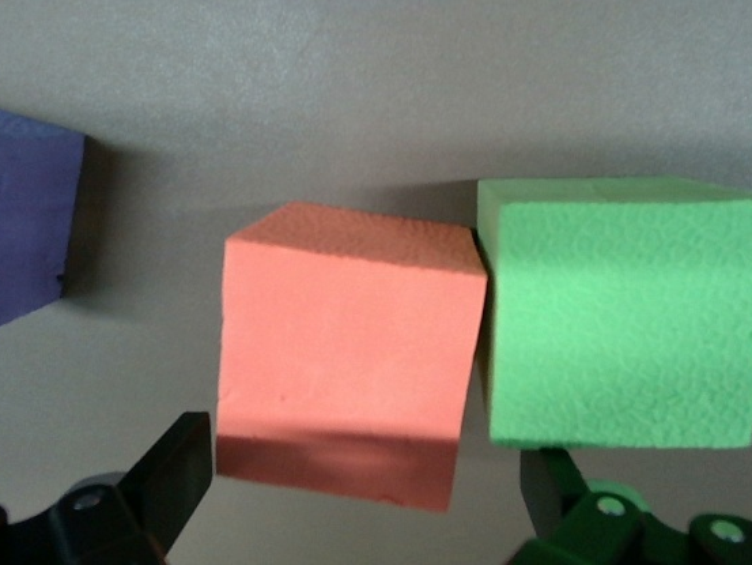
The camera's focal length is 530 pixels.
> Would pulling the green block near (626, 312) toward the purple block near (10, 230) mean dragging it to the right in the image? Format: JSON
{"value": "no"}
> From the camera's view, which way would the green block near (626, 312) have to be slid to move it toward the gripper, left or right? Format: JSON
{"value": "left"}
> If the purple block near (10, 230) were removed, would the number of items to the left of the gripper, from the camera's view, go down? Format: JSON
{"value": "yes"}
